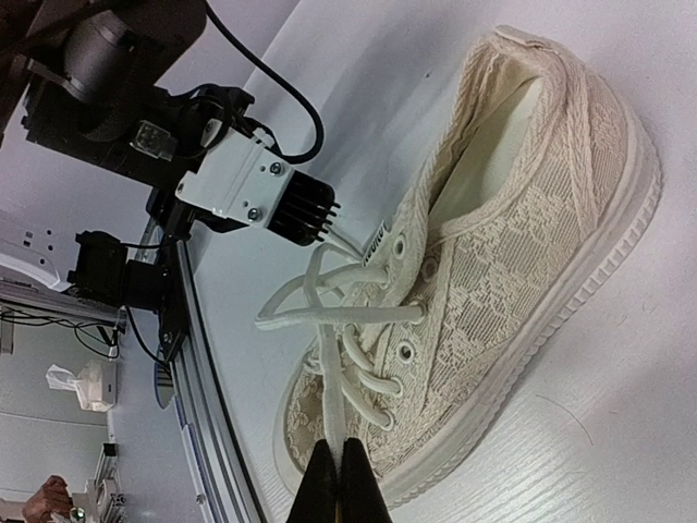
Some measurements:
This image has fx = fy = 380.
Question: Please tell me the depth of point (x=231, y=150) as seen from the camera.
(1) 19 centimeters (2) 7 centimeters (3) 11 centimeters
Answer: 1

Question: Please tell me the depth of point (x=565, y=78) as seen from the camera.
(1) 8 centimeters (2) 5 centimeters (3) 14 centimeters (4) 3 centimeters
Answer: 1

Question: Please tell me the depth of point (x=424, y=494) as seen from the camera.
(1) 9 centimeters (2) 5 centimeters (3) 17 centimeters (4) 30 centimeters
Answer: 3

